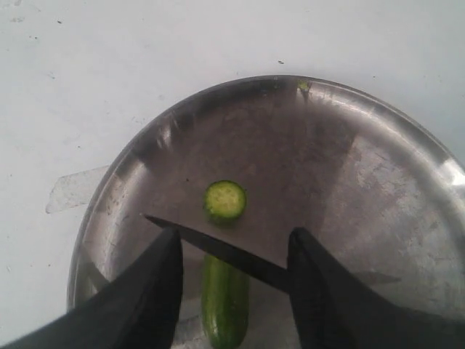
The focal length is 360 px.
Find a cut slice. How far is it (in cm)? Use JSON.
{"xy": [226, 201], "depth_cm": 20.4}
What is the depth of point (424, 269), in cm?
22.4
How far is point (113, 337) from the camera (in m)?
0.061
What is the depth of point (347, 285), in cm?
8.2
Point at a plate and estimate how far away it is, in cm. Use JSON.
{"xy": [363, 182], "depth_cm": 24.1}
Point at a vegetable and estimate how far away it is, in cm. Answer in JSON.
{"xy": [226, 313], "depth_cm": 16.8}
